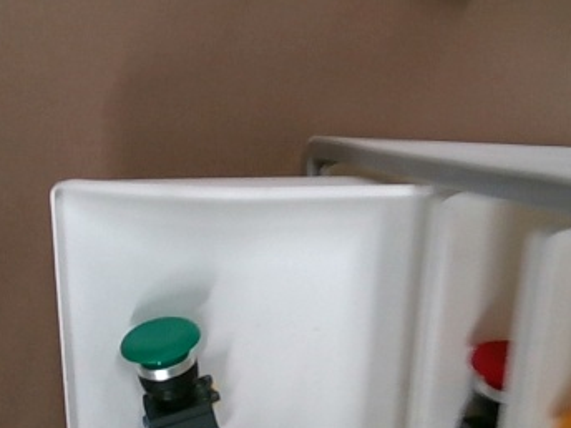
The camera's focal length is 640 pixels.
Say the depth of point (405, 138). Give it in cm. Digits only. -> 44.1
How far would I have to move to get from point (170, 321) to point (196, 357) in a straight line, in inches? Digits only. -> 0.9
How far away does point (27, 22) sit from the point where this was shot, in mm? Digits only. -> 355
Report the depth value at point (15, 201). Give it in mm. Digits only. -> 372
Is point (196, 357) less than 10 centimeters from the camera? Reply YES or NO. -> NO
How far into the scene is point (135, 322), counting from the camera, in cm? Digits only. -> 31.2
